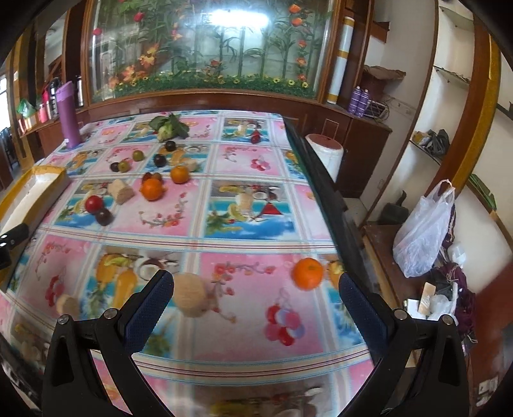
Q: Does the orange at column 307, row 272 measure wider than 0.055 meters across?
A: No
